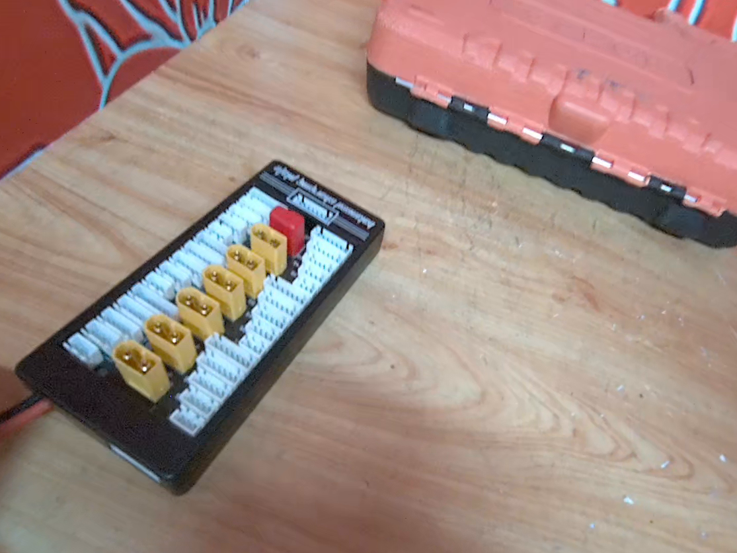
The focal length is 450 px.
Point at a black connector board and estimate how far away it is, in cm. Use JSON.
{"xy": [166, 417], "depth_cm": 15.2}
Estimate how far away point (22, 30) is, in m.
0.239
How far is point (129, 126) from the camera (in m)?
0.250
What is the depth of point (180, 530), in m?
0.150
